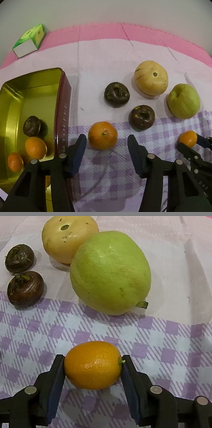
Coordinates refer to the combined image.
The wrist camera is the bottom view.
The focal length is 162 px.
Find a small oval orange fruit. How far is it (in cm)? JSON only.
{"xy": [92, 368], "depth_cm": 9.9}
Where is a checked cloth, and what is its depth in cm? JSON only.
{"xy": [185, 354], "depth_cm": 12.1}
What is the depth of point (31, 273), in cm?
15.8
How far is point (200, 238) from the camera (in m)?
0.175
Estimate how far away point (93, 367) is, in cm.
9.9
